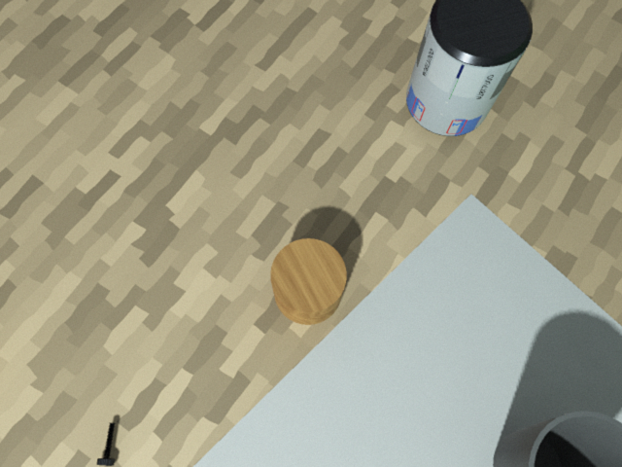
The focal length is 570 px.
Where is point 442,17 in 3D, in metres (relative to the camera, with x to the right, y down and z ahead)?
(0.094, -0.154, 0.408)

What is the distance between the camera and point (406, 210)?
0.478m

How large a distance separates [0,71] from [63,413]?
0.311 metres

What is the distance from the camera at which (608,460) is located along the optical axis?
35.9cm

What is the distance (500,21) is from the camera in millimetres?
407

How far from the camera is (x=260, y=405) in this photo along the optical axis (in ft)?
1.400

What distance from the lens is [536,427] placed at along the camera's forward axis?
349mm

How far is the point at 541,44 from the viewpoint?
533mm

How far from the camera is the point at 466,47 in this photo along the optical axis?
40.0cm

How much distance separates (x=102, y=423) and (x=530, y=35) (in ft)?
1.374

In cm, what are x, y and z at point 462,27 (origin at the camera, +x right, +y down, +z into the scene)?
(10.7, -14.6, 40.5)

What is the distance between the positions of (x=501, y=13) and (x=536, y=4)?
171mm

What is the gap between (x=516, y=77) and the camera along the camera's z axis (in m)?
0.521

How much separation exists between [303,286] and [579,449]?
0.216m

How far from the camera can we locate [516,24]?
40.6 cm

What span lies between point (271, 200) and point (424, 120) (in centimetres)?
14.8

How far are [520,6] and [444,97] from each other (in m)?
0.082

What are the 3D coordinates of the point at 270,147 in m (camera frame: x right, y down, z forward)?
(-0.035, -0.075, 0.495)
